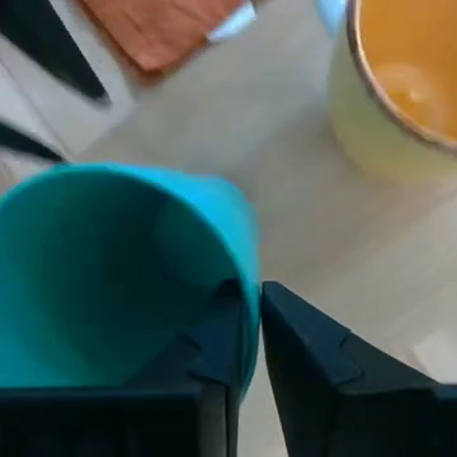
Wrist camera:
<question>In the tool frame, what is the left/right and up/down move toward the cup at (x=64, y=331)?
A) left 5.7 cm, down 1.5 cm
B) right 5.7 cm, down 1.5 cm</question>
<answer>A</answer>
<question>Where along the depth axis is the cup at (x=64, y=331), counting from the camera?
A) 12.1 cm
B) 17.3 cm</question>
<answer>A</answer>
